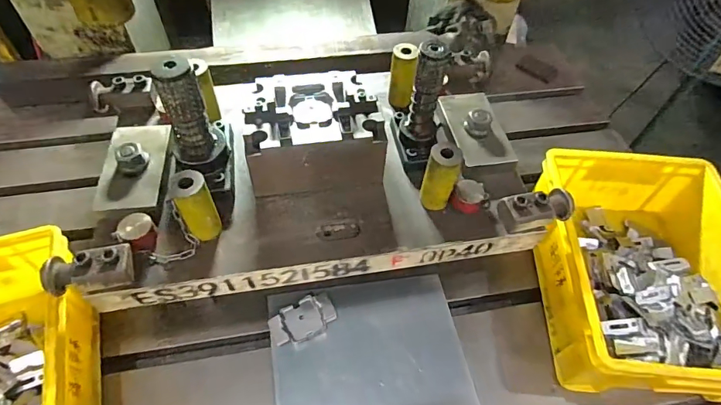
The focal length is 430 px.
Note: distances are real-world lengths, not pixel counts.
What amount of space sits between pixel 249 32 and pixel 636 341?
1.139m

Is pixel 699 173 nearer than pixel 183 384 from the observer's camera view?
No

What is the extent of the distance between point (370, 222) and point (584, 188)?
0.410 metres

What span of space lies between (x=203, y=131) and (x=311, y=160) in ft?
0.480

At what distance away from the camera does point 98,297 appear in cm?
52.0

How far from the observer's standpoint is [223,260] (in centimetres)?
54.2

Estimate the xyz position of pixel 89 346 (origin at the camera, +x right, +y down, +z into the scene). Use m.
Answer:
(-0.359, 0.191, 0.573)

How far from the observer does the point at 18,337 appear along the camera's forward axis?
0.586 m

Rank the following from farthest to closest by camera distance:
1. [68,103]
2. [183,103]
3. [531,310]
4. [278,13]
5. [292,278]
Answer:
[278,13], [68,103], [531,310], [292,278], [183,103]

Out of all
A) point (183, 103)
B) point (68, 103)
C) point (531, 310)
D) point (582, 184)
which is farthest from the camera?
point (68, 103)

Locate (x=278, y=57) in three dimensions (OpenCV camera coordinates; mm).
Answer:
(-174, -306, 913)

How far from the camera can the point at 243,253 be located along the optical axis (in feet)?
1.798

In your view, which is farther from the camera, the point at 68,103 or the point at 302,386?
the point at 68,103

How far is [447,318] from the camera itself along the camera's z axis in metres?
0.634

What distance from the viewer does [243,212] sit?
0.594 meters

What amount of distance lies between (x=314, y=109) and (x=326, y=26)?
2.379 feet

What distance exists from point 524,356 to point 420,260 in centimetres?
21.2

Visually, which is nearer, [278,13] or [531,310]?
[531,310]

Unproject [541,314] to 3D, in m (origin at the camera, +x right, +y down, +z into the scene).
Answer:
(0.273, 0.168, 0.652)

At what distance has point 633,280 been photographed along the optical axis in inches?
25.00

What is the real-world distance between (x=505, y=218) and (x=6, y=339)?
0.692m

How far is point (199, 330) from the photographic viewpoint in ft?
2.053

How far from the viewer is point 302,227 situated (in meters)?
0.578
